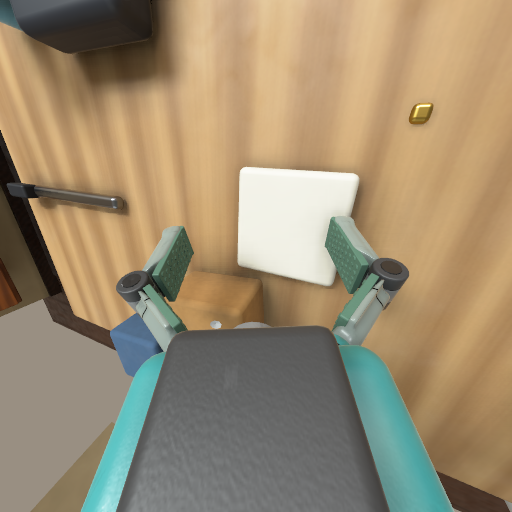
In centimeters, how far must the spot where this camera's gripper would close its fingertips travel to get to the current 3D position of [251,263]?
4.2

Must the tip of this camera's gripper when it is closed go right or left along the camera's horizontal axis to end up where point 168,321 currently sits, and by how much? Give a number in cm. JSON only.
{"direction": "left", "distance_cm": 3.6}

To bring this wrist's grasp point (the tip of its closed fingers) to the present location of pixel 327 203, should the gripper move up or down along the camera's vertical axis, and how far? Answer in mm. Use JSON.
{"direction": "up", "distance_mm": 21}

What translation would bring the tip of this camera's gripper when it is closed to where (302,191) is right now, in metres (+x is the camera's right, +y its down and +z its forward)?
(0.031, -0.030, 0.000)

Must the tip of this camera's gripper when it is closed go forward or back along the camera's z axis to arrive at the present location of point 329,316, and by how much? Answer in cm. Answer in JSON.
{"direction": "forward", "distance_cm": 3.9}

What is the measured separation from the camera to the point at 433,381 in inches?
6.39

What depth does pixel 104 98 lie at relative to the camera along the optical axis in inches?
6.88

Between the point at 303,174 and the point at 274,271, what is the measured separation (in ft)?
0.257

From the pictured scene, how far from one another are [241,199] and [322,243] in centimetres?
7.1

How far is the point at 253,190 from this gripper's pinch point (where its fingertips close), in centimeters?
3.7

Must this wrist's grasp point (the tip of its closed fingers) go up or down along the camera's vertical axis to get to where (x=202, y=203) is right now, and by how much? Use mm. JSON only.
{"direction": "up", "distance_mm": 34}

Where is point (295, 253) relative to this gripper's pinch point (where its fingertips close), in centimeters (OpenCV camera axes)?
(3.0, 1.3, 1.8)

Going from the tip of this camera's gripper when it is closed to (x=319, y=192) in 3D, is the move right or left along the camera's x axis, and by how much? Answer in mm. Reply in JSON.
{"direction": "right", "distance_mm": 42}

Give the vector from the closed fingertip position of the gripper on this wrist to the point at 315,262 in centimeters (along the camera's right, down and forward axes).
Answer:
(4.5, 2.0, 1.5)

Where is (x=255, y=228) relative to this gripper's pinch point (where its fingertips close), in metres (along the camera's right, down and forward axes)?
(-0.002, -0.008, 0.022)

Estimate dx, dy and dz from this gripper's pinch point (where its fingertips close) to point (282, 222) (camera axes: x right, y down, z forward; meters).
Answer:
(0.019, -0.011, 0.013)

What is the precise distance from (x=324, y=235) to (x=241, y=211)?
6.7cm

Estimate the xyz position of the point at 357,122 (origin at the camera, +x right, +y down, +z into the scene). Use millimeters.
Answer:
(63, -82, 120)

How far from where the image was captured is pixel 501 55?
0.092 meters

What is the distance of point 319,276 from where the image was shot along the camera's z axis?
154mm
